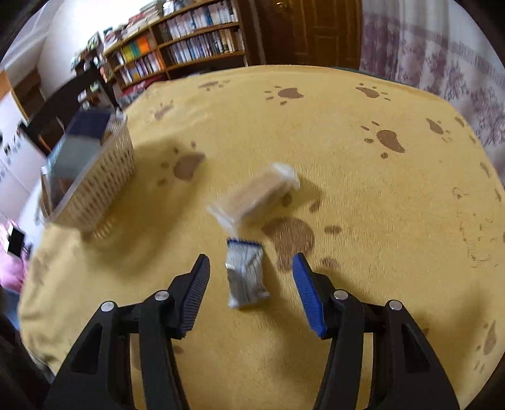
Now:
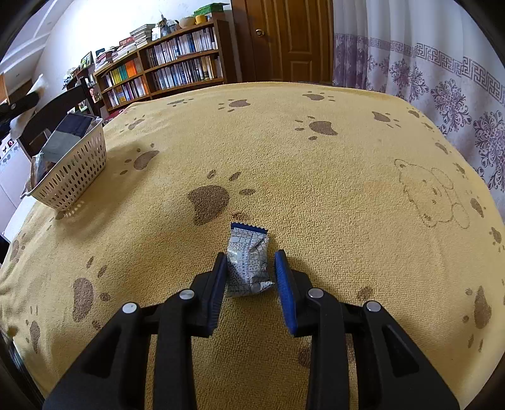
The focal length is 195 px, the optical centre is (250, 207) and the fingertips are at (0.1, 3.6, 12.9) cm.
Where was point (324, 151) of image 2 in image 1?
[398, 176]
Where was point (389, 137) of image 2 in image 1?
[446, 157]
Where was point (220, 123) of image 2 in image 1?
[276, 121]
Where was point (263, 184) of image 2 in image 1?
[347, 221]
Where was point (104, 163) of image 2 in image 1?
[134, 169]
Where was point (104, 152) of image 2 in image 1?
[133, 156]
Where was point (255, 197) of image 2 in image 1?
[342, 237]
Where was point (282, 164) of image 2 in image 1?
[362, 193]
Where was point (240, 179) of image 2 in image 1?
[322, 212]
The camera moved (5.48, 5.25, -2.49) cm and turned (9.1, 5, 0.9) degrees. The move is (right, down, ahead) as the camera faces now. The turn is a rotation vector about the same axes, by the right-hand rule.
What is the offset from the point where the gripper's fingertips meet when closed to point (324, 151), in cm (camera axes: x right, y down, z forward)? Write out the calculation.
Match in image 1: (398, 176)
Lens distortion: noticeable, but triangulation still works here
With the camera's turn undone = (398, 176) rotated by (-9.1, -5, -0.9) degrees = (371, 206)
Parallax in y = 206 − 151 = 55 px
Pixels from centre = 206 − 207 = -1 px
Depth = (focal length × move down − pixels from centre × move ahead) / parallax = (195 × 5.25 − (-1) × (-2.49)) / 55 = (1023.75 − 2.49) / 55 = 1021.26 / 55 = 18.6 cm
Right of the camera ≈ 7.7 cm
Down from the camera ≈ -5.9 cm
From the fingertips = (right, down, depth) − fingertips = (7.7, -5.9, 18.6) − (0.1, 3.6, 12.9) = (7.6, -9.5, 5.7) cm
Between the fingers? no
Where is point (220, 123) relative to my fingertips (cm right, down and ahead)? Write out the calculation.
Match in image 1: (276, 121)
Lens distortion: too large to triangulate
Depth by eye ≈ 26.2 cm
Right of the camera ≈ -4.4 cm
Down from the camera ≈ -12.2 cm
From the fingertips = (right, down, depth) − fingertips = (-4.4, -12.2, 26.2) − (0.1, 3.6, 12.9) = (-4.5, -15.8, 13.3) cm
Between the fingers? no
